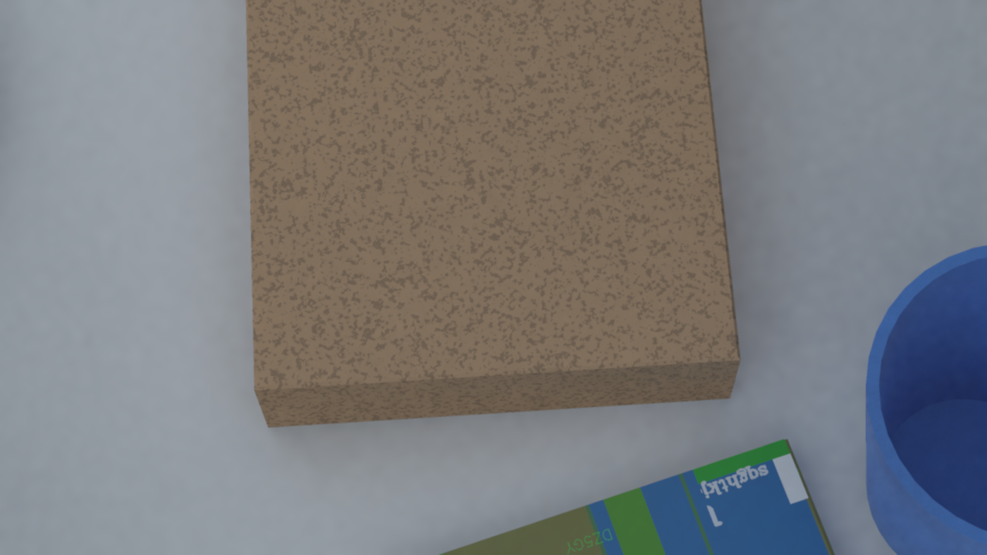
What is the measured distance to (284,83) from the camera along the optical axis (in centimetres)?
58.3

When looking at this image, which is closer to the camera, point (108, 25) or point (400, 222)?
point (400, 222)

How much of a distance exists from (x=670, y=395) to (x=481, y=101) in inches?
3.67

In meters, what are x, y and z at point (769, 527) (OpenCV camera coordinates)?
(0.071, 0.064, 0.559)

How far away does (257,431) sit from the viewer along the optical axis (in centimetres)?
58.1

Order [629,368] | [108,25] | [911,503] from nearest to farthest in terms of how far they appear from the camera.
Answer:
[911,503] → [629,368] → [108,25]

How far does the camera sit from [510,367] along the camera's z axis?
1.811ft

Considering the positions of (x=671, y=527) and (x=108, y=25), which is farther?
(x=108, y=25)

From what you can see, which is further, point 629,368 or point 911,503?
point 629,368

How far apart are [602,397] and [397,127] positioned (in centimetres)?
9.0

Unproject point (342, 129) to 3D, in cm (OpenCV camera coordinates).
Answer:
(-4.0, -3.9, 57.7)

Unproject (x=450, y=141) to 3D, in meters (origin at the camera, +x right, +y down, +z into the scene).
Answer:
(-0.011, -0.036, 0.575)

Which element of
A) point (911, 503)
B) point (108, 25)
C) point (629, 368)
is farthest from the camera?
point (108, 25)

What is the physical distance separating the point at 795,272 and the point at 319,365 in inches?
5.36

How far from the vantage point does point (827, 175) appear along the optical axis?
0.606 meters

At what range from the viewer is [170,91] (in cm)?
61.9

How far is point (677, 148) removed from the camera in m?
0.574

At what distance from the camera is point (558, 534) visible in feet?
1.835

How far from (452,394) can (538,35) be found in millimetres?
101

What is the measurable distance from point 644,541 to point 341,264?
0.347 ft

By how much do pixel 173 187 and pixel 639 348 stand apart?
14.5 centimetres

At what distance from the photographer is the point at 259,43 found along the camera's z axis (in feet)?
1.926

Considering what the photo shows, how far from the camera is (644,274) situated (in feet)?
1.840
